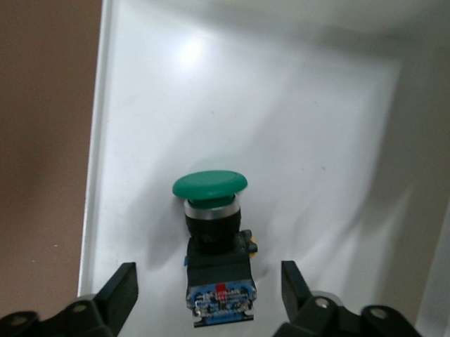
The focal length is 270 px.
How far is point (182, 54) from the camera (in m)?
0.177
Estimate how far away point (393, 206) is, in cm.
20.1
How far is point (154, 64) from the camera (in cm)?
17.7
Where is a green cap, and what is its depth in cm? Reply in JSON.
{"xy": [207, 189], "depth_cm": 14.7}
